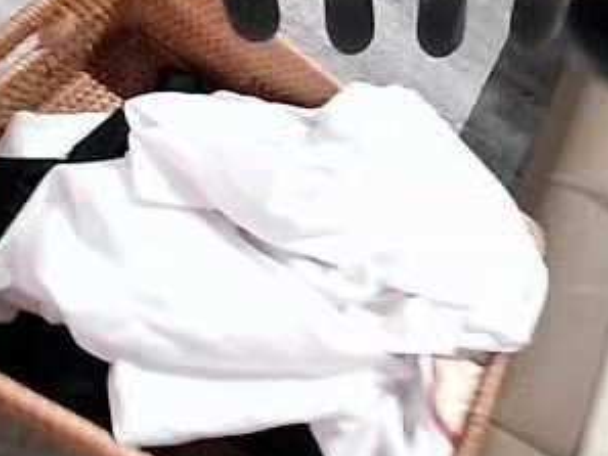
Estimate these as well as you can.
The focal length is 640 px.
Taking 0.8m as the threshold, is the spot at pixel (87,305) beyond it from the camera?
No
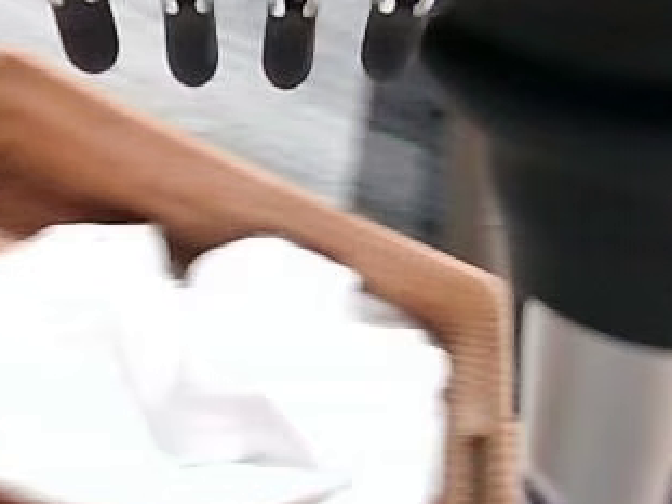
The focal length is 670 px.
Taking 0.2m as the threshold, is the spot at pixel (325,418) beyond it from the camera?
Yes
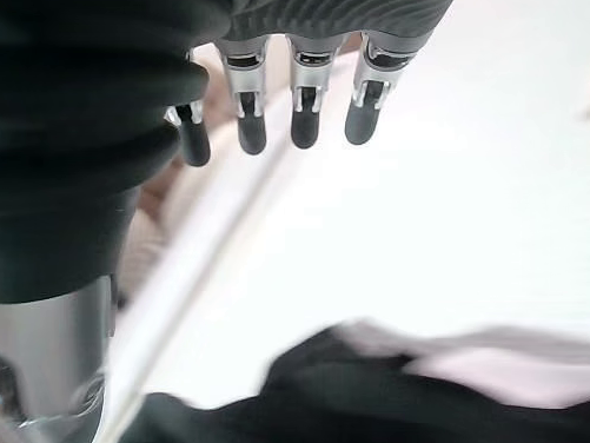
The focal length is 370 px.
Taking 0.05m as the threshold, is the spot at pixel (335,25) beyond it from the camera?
Yes
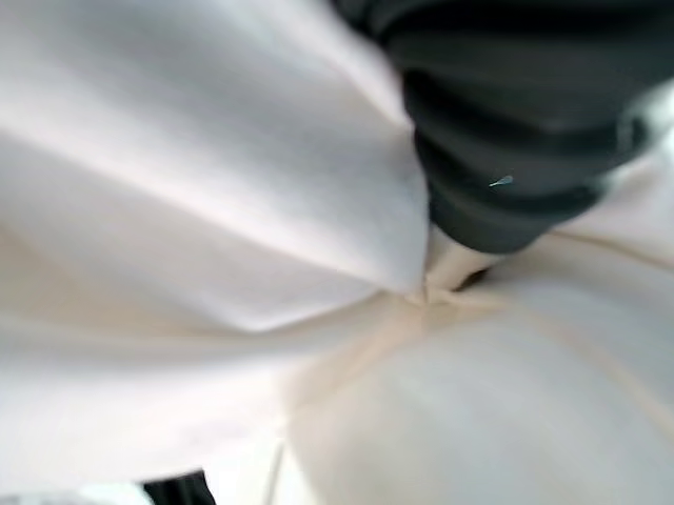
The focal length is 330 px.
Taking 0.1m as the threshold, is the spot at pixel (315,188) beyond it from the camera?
No
